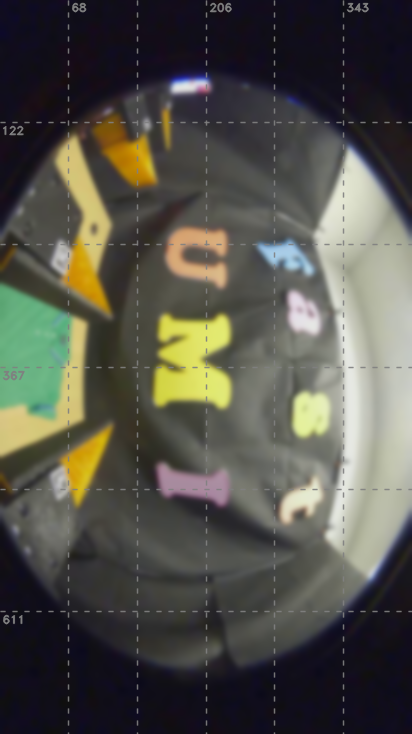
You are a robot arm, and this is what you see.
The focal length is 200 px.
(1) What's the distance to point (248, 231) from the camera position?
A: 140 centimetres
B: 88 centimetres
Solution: B
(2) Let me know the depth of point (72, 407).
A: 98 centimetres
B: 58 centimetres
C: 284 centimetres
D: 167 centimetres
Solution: B
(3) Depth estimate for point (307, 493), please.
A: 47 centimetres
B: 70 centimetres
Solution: B
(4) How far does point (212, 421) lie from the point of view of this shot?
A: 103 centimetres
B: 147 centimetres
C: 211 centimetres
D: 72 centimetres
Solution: D
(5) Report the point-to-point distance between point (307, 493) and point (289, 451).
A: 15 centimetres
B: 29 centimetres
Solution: B
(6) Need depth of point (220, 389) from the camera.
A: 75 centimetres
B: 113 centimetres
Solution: A
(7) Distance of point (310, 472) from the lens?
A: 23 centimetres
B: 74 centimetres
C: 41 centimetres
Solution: B
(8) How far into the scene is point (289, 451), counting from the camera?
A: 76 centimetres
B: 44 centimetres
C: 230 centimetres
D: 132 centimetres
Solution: A
